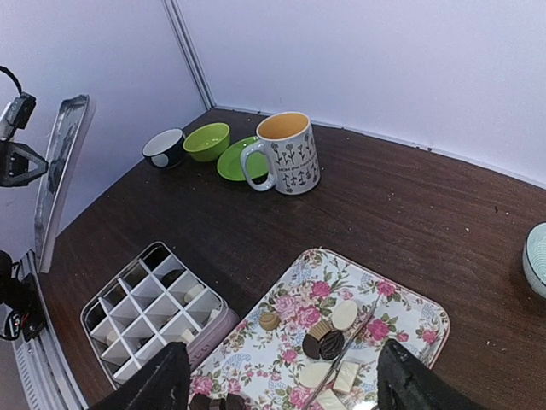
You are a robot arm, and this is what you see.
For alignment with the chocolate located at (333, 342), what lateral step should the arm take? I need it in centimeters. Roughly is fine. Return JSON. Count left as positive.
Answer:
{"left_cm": -6}
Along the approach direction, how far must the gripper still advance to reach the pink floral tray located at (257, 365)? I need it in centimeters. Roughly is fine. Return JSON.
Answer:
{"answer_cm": 14}
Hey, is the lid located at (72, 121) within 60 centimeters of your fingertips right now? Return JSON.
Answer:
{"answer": true}
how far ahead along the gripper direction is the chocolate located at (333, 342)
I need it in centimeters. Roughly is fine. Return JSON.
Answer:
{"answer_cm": 14}
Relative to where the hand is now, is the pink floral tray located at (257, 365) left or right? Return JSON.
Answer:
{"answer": "left"}
